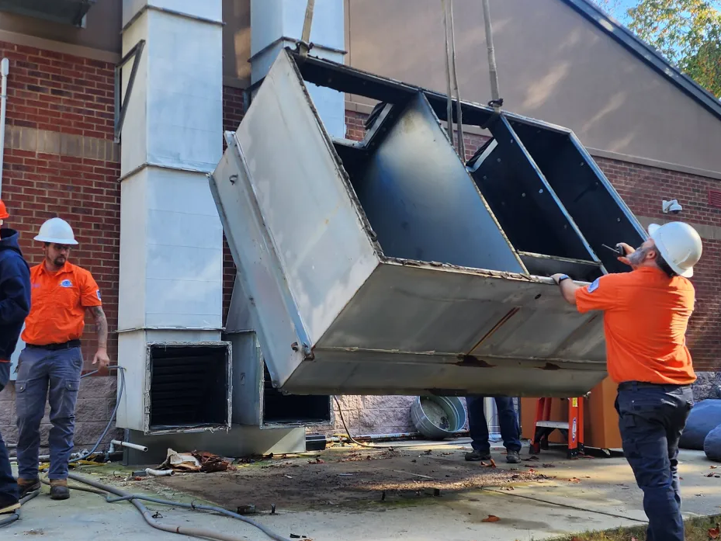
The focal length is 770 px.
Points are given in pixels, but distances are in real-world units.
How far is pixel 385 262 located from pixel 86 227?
194 inches

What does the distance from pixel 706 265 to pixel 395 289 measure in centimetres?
1003

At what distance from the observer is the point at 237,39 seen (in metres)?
8.71

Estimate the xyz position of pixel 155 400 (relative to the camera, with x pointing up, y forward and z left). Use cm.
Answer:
(-122, 720, 191)

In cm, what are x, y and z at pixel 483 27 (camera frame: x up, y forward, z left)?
(339, 1085, -171)

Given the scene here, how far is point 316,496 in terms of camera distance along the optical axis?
5218mm

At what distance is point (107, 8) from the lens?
8013mm

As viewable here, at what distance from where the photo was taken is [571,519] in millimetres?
4500

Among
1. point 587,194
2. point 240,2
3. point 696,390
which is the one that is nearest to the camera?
point 587,194

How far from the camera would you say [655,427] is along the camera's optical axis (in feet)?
11.9

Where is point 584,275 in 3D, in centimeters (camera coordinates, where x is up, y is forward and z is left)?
(-3, 477, -137)

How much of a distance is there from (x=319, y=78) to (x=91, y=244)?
3.80 metres

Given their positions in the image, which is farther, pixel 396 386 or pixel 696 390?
pixel 696 390

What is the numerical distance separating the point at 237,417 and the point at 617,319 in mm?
4262

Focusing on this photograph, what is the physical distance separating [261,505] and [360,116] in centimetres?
577

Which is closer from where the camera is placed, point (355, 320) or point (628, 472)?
point (355, 320)

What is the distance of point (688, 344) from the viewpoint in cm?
1171

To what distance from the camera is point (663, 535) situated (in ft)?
11.4

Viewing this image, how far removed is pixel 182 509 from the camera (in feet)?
15.3

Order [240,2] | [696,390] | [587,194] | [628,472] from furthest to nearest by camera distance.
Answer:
[696,390] > [240,2] > [628,472] > [587,194]

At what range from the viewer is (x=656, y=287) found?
371 centimetres

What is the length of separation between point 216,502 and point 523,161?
305 cm

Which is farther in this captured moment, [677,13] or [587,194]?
[677,13]
